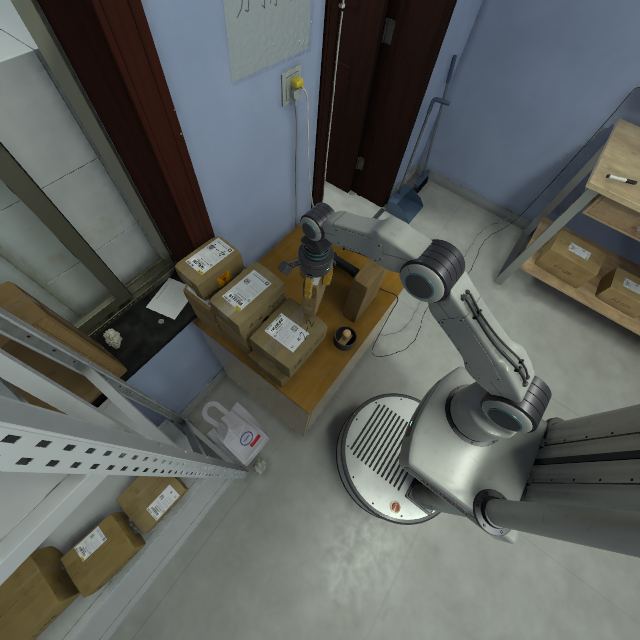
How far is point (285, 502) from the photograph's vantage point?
1559 millimetres

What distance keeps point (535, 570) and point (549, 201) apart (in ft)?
7.594

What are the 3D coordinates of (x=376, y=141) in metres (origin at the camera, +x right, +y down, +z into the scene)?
(0.388, -1.227, 2.160)

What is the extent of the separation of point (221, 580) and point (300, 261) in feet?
4.937

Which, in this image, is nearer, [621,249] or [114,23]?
[114,23]

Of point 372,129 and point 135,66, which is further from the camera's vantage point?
point 372,129

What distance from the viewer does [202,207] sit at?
906mm

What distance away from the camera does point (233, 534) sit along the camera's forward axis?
1483 millimetres

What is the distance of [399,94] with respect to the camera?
185.9 centimetres

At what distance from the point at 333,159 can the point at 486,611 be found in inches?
110.92

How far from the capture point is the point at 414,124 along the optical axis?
200.7 cm

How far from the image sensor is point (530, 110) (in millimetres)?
2007

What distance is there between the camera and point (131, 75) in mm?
573

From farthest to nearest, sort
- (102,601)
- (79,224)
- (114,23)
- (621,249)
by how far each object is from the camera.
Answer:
(621,249)
(79,224)
(102,601)
(114,23)

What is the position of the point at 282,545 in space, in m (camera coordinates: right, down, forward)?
(-0.176, 1.061, 1.479)

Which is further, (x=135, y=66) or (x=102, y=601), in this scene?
(x=102, y=601)

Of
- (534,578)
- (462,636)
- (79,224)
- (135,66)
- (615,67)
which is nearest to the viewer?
(135,66)

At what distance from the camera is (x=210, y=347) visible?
148.8cm

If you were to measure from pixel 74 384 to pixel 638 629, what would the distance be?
2551 millimetres

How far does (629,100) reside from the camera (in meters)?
1.722

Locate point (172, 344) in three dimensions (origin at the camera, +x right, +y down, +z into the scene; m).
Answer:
(-0.568, 0.094, 1.210)

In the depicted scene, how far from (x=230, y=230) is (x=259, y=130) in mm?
328

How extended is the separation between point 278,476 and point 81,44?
1679mm
